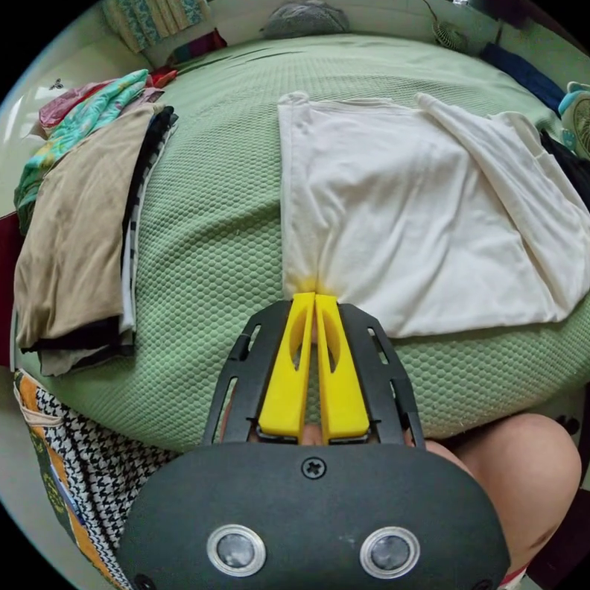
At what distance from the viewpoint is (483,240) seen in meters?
0.117

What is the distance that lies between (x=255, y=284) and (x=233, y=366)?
0.250 ft

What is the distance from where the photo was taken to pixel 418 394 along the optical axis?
0.353 feet

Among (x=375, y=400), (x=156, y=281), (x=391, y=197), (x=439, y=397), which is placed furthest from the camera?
(x=156, y=281)

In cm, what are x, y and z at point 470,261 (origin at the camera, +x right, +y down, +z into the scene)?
(12.5, -2.8, 11.7)

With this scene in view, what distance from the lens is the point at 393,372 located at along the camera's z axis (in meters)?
0.073

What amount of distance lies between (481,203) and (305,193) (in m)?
0.151

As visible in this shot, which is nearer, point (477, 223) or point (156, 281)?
point (477, 223)

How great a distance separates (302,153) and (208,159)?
9.8cm

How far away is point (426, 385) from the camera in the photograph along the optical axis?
107 mm

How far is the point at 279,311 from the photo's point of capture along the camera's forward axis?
107 mm

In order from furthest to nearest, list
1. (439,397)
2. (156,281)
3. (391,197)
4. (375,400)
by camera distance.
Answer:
1. (156,281)
2. (391,197)
3. (439,397)
4. (375,400)

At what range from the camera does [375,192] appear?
0.139 metres

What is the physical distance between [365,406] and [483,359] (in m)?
0.110

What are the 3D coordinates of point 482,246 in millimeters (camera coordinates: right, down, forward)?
(141, -41, 117)

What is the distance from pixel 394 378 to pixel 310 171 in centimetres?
15.5

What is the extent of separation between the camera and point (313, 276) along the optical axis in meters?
0.136

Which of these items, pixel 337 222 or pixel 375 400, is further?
pixel 337 222

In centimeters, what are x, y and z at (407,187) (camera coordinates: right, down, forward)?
(8.5, -8.6, 13.7)

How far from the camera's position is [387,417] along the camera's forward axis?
0.059 m

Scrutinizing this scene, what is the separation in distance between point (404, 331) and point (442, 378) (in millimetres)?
42

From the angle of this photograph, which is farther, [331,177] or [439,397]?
[331,177]

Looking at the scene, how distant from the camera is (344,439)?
0.057 m
